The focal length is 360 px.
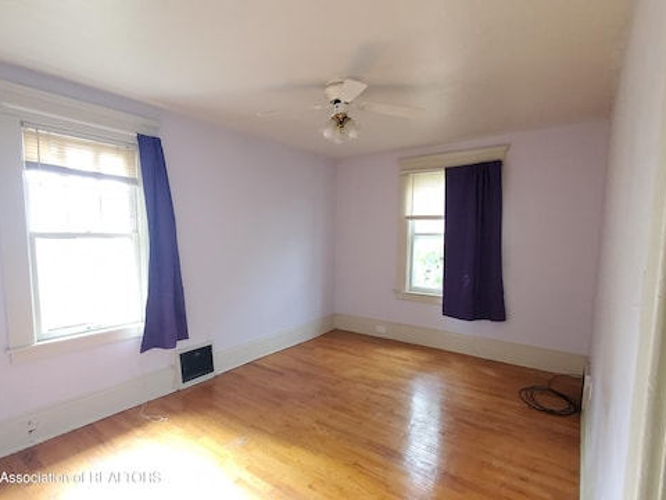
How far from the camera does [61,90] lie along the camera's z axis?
2.32 meters

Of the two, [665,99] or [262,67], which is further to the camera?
[262,67]

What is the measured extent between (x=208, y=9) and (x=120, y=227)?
71.7 inches

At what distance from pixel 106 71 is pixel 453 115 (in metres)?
2.72

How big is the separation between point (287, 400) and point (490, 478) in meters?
1.55

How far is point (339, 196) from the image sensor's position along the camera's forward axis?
16.7 feet

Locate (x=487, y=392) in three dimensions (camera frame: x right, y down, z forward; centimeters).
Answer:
(135, 126, 328)

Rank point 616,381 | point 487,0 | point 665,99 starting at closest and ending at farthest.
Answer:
point 665,99 → point 616,381 → point 487,0

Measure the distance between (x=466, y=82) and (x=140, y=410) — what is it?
137 inches

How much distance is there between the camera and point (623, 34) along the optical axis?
76.2 inches

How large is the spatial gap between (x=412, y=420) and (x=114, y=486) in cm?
203

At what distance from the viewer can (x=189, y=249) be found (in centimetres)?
323

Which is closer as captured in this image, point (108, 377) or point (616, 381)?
point (616, 381)

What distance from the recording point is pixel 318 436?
2.50m

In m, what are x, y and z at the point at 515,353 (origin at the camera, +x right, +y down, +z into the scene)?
(1.92, 1.10, 3.97)

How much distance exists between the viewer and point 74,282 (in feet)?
8.13

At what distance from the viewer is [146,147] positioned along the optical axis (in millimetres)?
2766

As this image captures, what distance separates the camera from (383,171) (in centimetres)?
472

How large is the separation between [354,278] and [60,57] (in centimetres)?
394

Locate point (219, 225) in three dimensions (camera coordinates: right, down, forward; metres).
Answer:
(-1.15, -0.24, 3.50)

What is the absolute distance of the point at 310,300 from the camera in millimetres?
4775

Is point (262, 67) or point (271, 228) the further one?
point (271, 228)

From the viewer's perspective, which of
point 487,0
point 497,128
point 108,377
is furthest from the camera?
point 497,128
